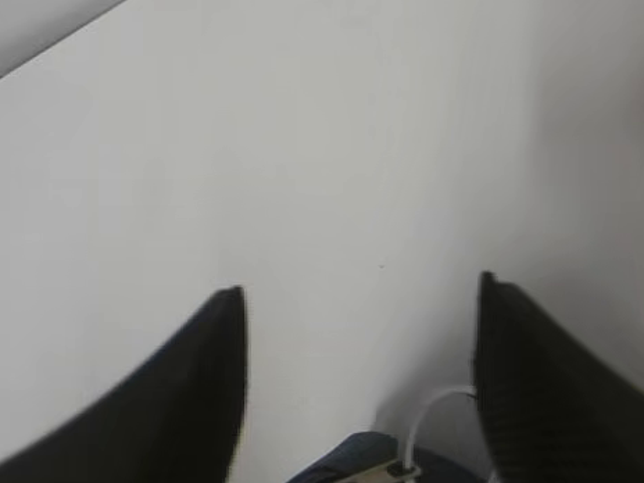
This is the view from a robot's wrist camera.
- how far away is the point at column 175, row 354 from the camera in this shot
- The depth is 95 mm.
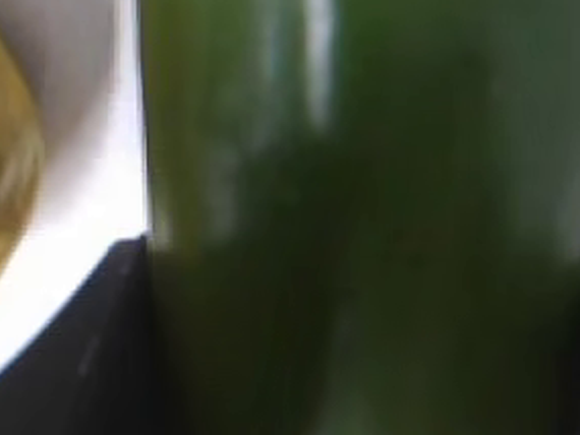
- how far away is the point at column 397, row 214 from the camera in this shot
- The depth is 89 mm.
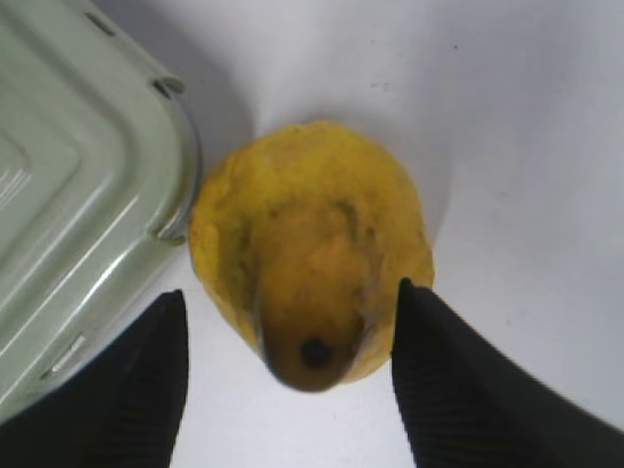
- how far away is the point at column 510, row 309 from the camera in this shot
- The depth is 191 mm.
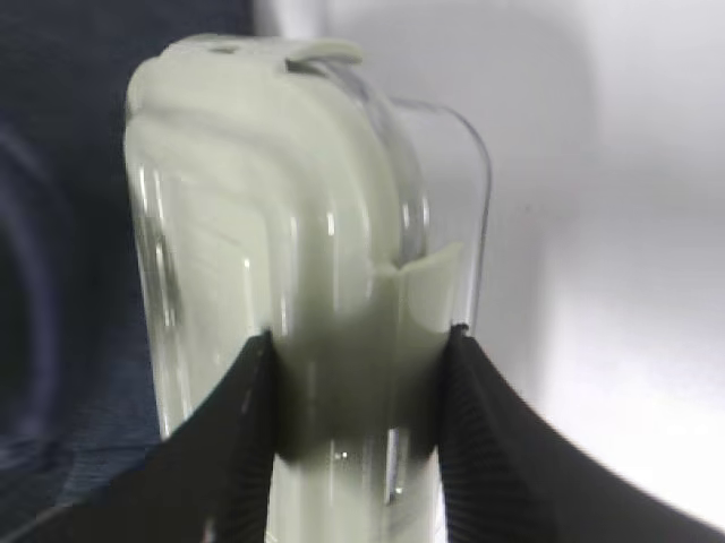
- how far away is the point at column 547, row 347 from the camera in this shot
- The depth is 164 mm.
